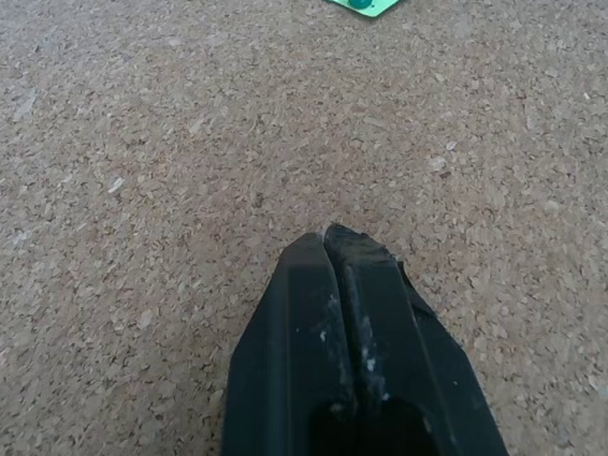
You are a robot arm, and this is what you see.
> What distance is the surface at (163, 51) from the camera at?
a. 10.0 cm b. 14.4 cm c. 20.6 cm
b
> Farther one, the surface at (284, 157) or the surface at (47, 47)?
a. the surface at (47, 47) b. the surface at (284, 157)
a
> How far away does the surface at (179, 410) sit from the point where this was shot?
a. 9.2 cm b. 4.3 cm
a
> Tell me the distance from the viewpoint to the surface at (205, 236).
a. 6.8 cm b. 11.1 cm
b
